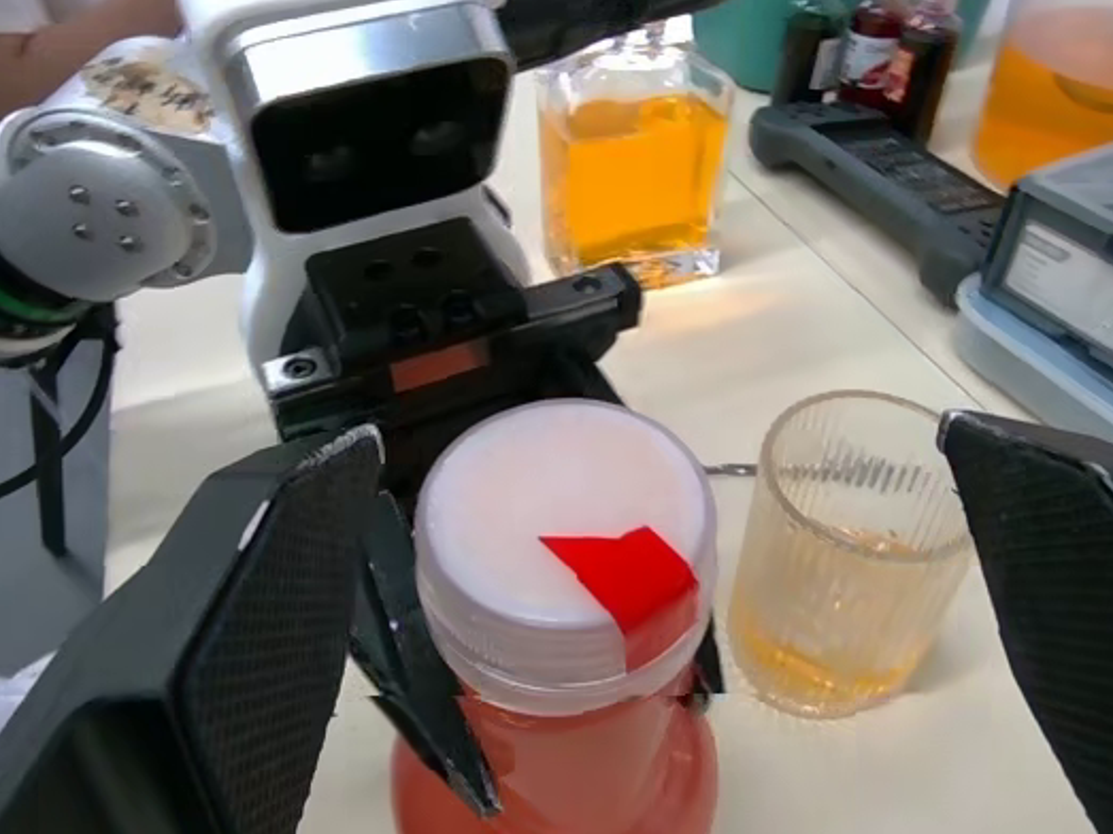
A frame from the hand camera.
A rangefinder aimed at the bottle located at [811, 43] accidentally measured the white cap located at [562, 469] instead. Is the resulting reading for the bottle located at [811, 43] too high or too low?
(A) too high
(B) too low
(B) too low
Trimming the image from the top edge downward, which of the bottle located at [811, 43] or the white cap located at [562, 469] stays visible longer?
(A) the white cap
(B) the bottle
(A) the white cap
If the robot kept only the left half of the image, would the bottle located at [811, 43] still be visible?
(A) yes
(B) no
(B) no
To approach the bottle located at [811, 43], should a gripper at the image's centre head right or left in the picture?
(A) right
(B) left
(A) right
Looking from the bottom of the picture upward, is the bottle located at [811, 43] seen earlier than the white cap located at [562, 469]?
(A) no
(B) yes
(A) no
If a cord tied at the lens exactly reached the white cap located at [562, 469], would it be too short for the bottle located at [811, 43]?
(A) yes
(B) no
(A) yes
